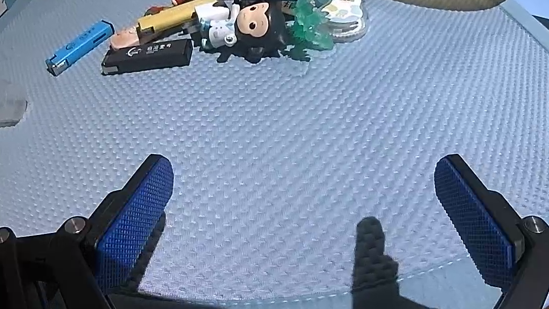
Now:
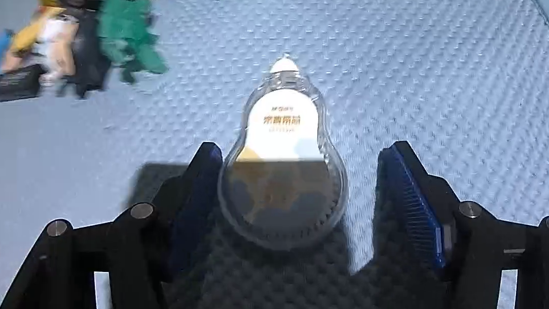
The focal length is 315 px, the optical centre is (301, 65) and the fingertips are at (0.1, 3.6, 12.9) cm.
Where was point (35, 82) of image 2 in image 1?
[186, 52]
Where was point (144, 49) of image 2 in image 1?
[319, 30]
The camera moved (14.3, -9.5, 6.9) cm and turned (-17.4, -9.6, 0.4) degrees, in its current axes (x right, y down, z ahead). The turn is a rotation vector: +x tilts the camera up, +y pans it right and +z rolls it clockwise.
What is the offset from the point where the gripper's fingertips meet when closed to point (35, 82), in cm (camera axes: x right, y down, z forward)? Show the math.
Match in image 1: (186, 52)
Lens distortion: too large to triangulate
Depth by eye ≈ 16.9 cm
Right of the camera ≈ -19.5 cm
Down from the camera ≈ 1.2 cm
From the fingertips = (right, down, depth) - fingertips = (-19.5, 1.2, 16.9) - (0.1, 3.6, 12.9) = (-19.6, -2.4, 4.0) cm
If I closed now, would that point be between the fingertips? no
